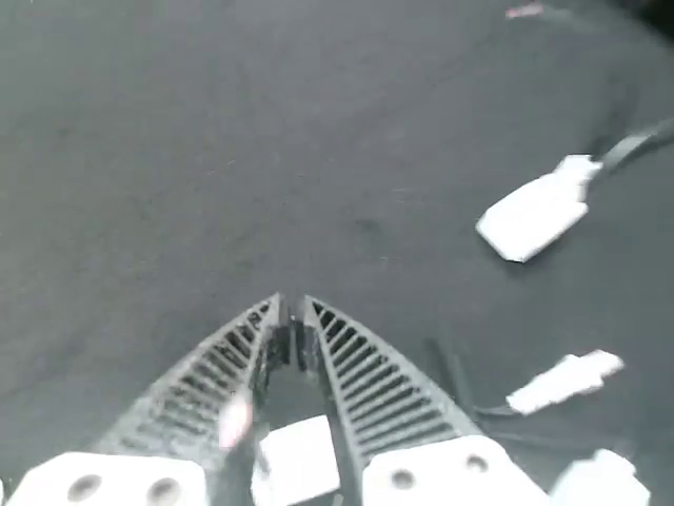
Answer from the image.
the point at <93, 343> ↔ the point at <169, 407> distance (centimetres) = 18.9
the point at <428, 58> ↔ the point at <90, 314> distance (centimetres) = 27.9
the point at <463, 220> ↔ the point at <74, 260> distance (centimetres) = 22.8
